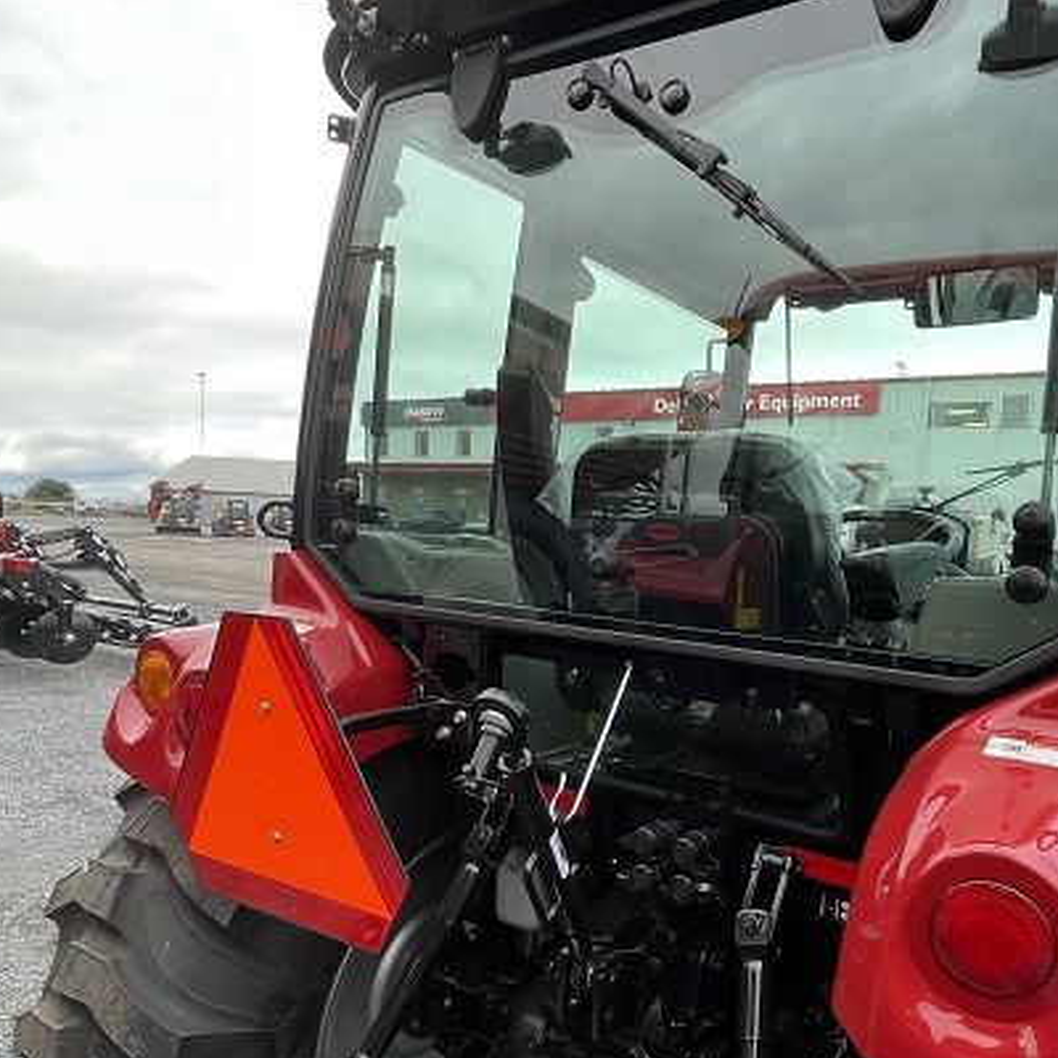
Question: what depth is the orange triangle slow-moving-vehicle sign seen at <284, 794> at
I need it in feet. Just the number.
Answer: 4.0

